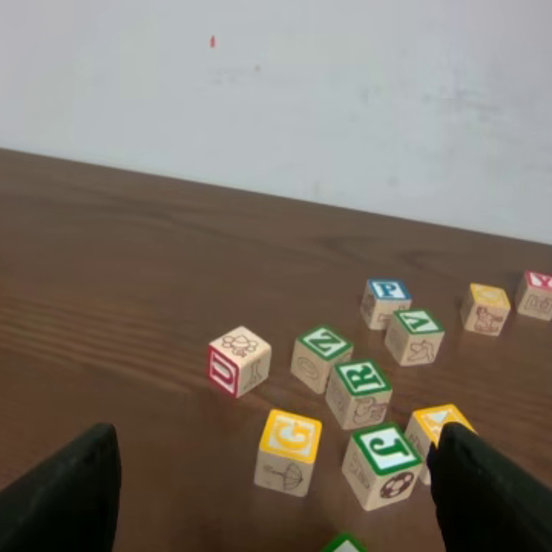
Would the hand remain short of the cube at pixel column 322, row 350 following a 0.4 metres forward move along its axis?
No.
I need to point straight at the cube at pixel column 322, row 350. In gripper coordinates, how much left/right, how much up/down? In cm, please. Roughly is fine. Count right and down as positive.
(3, 12)
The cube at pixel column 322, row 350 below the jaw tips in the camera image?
No.
